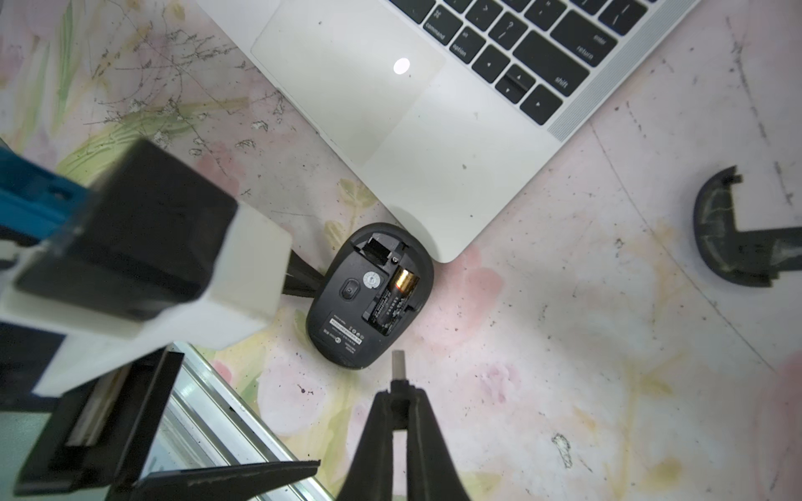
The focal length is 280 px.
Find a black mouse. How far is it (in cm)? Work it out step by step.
Position in the image: (369, 295)
Opposite edges: (329, 360), (409, 234)
Apparent size = √((409 - 329)² + (360 - 234)²) = 149 px
Real size ≈ 9.4 cm
Distance from the camera = focal length · real size / apparent size = 280 · 9.4 / 149 = 17.7 cm
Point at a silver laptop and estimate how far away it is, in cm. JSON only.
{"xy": [434, 130], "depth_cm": 17.7}
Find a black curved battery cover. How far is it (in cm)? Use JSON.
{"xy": [729, 234], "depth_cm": 13.7}
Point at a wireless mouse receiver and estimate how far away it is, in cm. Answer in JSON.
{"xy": [398, 369], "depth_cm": 9.5}
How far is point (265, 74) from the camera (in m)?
0.218
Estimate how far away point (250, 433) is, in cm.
23.1
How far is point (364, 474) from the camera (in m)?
0.062
